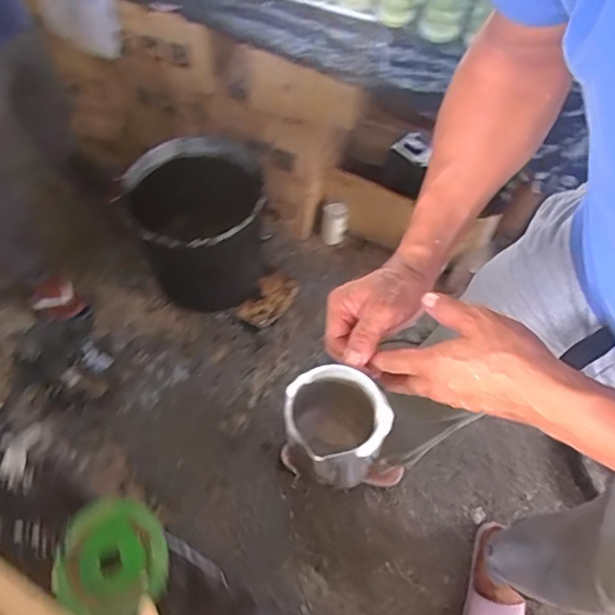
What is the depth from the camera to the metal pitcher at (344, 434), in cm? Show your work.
Edge pixels: (339, 364), (339, 489)
Actual span across the view ≈ 11.6 cm
Span in the image = 489 − 364 = 125 px
Focal length ≈ 510 px
Depth = focal length × actual span ÷ span in the image = 510 × 11.6 ÷ 125 = 47.3 cm
